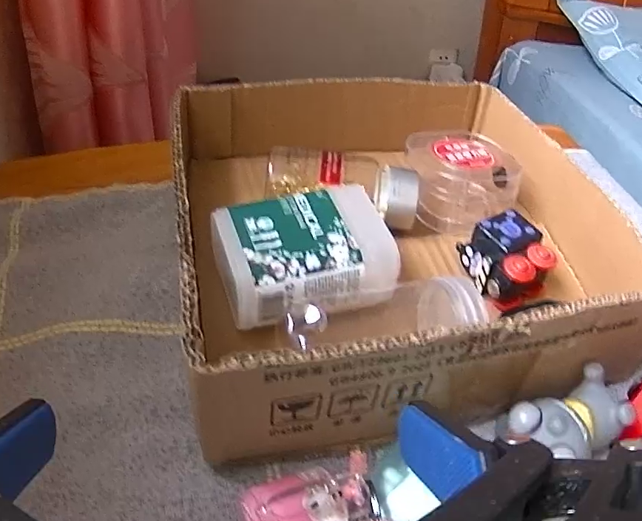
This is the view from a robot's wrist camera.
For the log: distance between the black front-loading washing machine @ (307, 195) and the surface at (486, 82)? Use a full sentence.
There isn't a black front-loading washing machine in this view.
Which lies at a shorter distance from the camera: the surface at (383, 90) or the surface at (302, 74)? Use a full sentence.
When the surface at (383, 90) and the surface at (302, 74) are compared by distance to the camera, the closer is the surface at (383, 90).
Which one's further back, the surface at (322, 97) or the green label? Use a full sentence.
Comparing how far the surface at (322, 97) and the green label are from the camera, the farther is the surface at (322, 97).
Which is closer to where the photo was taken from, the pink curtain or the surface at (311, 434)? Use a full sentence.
Of the pink curtain and the surface at (311, 434), the shallower in depth is the surface at (311, 434).
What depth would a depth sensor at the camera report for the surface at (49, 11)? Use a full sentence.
From the look of it, the surface at (49, 11) is 43.6 centimeters from the camera.
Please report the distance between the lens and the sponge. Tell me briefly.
I can't tell, because I don't see any sponge.
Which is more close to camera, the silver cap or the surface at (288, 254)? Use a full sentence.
Depth-wise, of the silver cap and the surface at (288, 254), the nearer is the surface at (288, 254).
